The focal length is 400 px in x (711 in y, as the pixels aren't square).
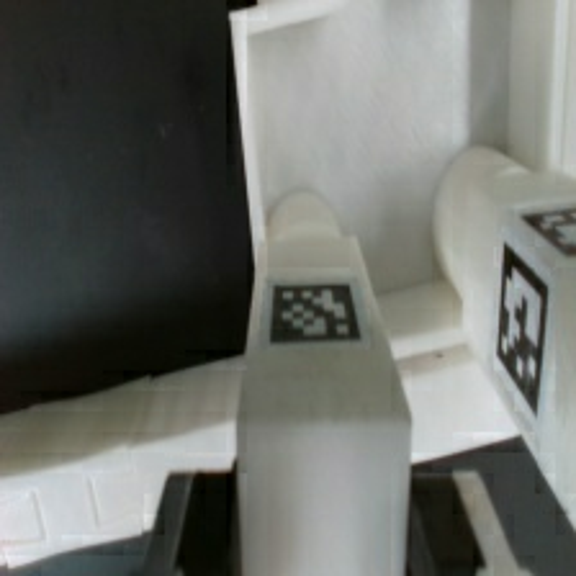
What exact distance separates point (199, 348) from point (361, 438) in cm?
11.3

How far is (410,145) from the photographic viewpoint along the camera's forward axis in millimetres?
156

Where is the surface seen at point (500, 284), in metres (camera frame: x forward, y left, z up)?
(0.118, -0.060, 0.000)

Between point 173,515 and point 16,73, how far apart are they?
123mm

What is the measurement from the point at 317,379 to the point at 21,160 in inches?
5.32

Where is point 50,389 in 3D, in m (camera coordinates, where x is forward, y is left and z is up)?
(0.170, 0.101, -0.025)

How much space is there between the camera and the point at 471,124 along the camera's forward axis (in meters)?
0.155

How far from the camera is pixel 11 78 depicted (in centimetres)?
14.5

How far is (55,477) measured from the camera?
14.3cm

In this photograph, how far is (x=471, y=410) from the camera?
14.8 cm

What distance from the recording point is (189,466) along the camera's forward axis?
14.5cm

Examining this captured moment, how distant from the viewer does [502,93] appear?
6.05 inches

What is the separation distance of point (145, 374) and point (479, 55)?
14.9 centimetres

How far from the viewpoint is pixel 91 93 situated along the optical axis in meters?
0.148

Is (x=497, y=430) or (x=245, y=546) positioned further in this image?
(x=497, y=430)

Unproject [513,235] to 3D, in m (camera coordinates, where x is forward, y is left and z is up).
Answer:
(0.111, -0.060, 0.007)

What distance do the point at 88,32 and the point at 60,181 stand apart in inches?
1.32

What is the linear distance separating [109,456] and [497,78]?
0.161 meters

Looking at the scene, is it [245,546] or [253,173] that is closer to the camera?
[245,546]

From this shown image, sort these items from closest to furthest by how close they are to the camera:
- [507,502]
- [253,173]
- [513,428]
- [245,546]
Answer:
[245,546], [253,173], [513,428], [507,502]

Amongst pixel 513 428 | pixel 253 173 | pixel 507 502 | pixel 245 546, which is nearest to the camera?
pixel 245 546

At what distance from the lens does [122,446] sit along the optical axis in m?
0.145
